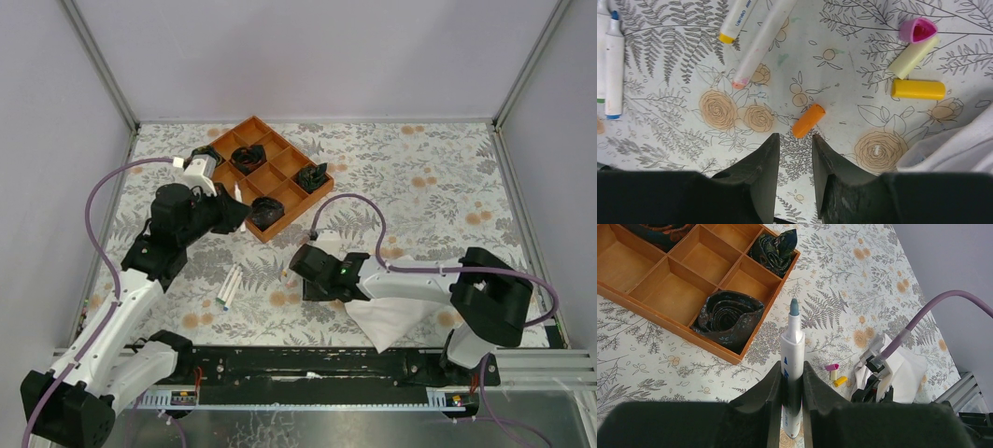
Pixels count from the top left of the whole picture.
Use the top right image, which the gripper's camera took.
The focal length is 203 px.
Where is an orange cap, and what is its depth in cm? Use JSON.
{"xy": [808, 120], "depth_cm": 16.3}
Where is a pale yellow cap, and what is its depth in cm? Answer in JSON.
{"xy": [913, 57], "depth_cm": 12.4}
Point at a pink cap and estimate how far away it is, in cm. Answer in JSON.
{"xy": [917, 30], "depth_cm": 10.7}
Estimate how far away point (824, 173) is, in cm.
7.9
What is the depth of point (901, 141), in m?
0.156
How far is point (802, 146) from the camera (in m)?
0.180
